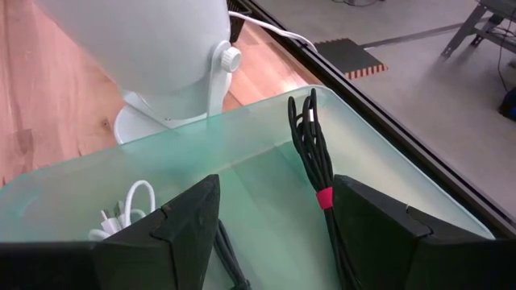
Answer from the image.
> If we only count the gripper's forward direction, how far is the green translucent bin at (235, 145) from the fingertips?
Approximately 13.9 centimetres.
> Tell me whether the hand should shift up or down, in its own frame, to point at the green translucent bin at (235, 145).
Down.
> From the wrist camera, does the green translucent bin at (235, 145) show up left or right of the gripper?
Left.
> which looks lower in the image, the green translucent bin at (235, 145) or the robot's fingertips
The robot's fingertips.
